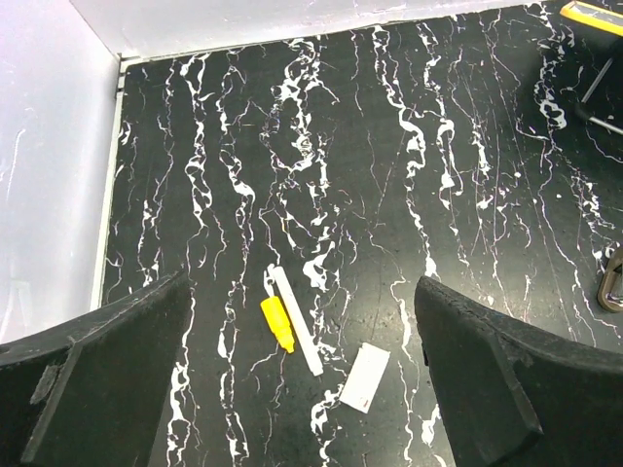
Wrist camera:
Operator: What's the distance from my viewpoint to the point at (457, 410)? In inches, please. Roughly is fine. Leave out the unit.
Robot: 4
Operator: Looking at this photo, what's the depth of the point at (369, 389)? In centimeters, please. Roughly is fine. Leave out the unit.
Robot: 36
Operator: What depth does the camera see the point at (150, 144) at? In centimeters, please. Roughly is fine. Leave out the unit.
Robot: 52
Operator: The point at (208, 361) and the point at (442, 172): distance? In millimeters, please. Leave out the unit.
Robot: 342
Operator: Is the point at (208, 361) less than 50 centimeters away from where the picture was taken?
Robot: Yes.
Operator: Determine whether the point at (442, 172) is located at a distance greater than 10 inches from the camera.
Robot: Yes.
